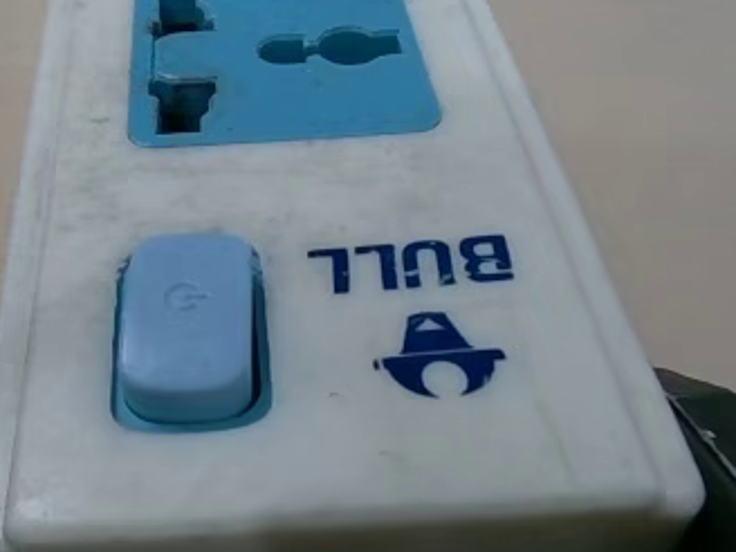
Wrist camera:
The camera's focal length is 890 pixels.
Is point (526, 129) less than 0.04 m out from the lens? no
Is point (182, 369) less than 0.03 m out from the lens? no
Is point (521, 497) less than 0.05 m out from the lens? no
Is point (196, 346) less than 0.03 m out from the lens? no
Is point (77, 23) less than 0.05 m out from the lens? no
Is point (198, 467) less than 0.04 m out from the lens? no
